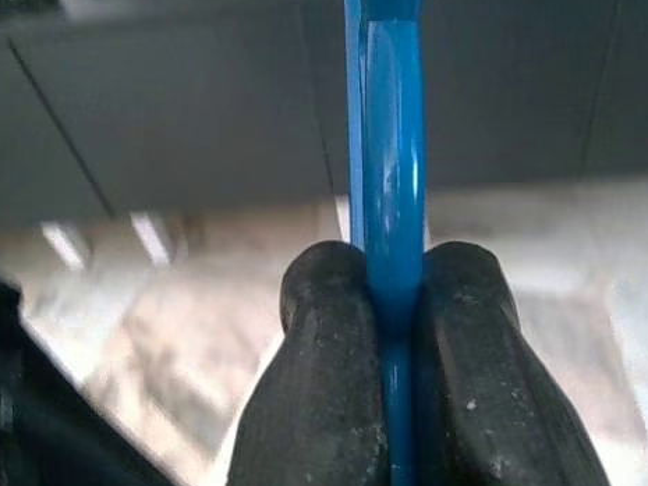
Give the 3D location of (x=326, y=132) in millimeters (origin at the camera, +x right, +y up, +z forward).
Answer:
(4, 152, 781)

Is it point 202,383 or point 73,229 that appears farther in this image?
point 73,229

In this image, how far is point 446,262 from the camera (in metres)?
0.085

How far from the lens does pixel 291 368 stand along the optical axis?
0.219 ft

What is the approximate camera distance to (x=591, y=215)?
1.053 metres

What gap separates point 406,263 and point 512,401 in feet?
0.083

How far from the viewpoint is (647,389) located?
0.811 metres

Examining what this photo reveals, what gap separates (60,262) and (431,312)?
4.104 ft

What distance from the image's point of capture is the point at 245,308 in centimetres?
103.5

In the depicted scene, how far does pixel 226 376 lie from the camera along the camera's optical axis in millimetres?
945

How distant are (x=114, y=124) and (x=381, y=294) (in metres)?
0.803

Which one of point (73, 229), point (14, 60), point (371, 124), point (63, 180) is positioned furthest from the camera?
point (73, 229)

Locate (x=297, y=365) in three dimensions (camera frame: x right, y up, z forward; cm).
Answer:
(-0.3, -1.4, 6.6)

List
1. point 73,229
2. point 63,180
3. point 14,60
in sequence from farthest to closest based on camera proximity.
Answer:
point 73,229 > point 63,180 > point 14,60

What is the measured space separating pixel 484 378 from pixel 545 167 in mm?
807

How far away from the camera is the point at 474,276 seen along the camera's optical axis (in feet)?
0.265

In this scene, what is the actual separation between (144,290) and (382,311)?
108.5cm

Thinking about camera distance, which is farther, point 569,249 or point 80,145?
point 569,249

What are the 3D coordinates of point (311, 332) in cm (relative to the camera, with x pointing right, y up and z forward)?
(-0.2, -1.1, 7.1)

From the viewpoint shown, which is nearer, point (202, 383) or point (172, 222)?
point (202, 383)

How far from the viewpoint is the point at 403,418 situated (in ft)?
0.250

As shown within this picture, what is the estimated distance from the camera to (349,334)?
70 mm

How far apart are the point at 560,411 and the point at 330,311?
3.0 cm
